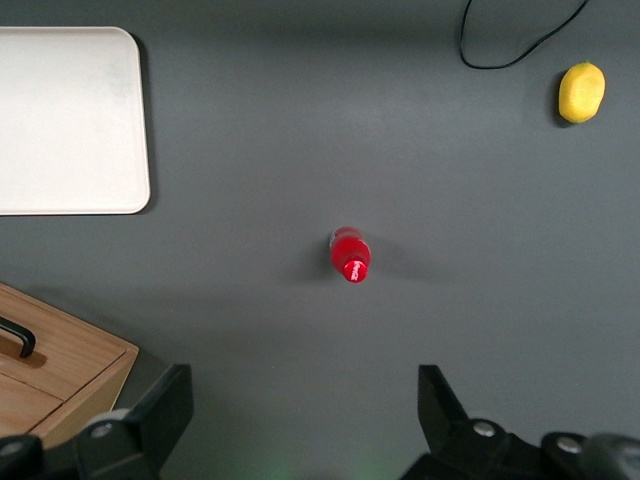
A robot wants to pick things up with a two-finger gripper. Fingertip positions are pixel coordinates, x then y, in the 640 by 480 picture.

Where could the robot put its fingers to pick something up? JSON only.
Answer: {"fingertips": [[329, 247], [379, 276]]}

